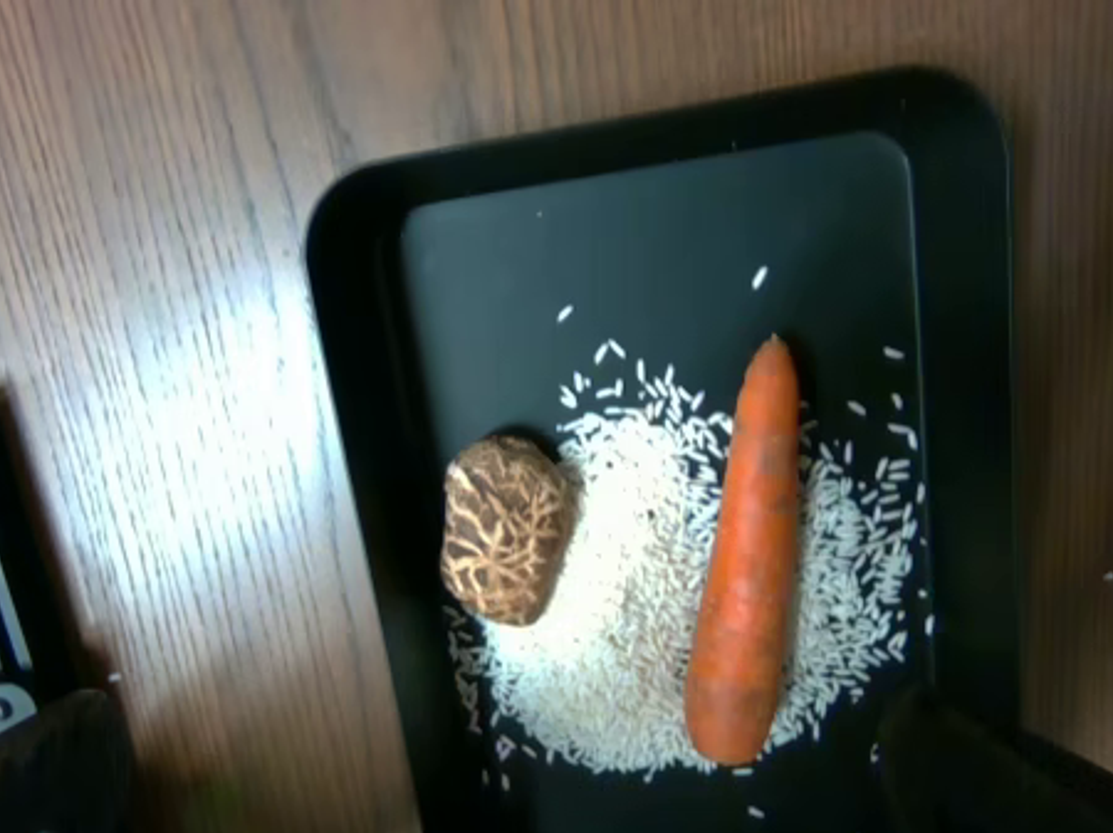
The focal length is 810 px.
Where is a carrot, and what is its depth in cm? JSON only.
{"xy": [738, 641], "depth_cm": 24.9}
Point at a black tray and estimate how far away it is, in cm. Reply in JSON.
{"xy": [832, 184], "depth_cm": 23.7}
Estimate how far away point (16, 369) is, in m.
0.295
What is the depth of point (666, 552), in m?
0.266
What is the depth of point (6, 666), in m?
0.301
